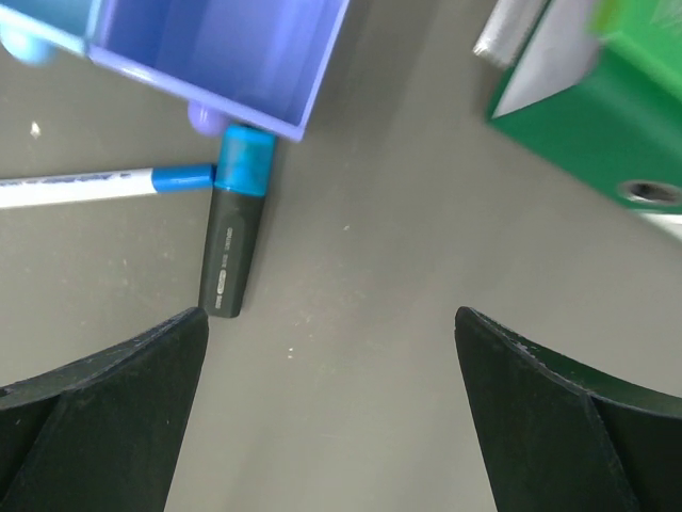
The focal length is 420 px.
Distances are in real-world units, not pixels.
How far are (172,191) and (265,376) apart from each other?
12.5cm

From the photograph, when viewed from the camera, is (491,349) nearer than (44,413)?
No

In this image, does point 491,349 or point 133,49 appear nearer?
point 491,349

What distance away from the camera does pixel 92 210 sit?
0.22m

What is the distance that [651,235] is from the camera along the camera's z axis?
0.892 ft

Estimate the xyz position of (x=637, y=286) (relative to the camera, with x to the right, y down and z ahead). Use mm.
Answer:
(202, 18, 281)

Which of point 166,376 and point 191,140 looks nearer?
point 166,376

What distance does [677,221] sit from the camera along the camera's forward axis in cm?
23.7

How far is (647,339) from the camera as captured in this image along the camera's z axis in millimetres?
295

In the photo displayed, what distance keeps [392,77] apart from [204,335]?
166mm

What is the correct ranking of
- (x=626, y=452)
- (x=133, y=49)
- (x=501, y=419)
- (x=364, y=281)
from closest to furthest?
(x=626, y=452), (x=501, y=419), (x=133, y=49), (x=364, y=281)

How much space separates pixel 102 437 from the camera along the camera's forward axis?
0.08 metres

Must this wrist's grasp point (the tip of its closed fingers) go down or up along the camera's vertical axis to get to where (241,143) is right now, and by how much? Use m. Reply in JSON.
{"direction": "up", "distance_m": 0.078}

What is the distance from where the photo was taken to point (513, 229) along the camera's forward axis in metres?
0.26

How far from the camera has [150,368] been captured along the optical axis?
0.339ft

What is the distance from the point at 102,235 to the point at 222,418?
13.5 cm

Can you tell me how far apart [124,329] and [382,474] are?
0.661 feet

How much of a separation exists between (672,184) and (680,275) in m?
0.12

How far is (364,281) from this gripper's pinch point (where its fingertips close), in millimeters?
108

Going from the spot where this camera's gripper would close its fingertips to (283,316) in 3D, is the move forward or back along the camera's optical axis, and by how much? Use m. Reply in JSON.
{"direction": "forward", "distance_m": 0.105}

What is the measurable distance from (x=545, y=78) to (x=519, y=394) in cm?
17.4

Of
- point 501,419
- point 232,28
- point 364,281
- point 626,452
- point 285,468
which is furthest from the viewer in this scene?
point 285,468

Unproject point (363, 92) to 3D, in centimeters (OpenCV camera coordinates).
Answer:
(1.2, -9.0, 22.4)

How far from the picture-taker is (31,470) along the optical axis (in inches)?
2.51

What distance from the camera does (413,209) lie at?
0.808ft

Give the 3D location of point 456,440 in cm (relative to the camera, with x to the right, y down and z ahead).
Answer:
(8.3, 13.0, 29.9)

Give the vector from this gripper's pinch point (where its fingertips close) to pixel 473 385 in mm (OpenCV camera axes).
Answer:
(45, 19, -20)
